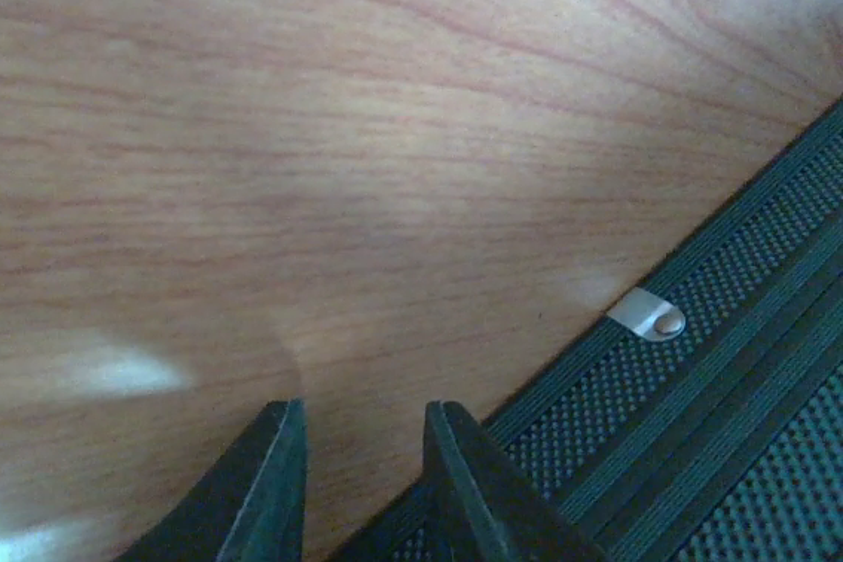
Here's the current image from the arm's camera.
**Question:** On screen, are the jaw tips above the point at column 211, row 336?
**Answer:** no

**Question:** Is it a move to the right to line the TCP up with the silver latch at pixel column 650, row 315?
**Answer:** yes

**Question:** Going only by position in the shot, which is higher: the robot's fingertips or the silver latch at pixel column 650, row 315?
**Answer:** the silver latch at pixel column 650, row 315

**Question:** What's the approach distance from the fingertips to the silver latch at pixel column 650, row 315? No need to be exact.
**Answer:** about 4 cm

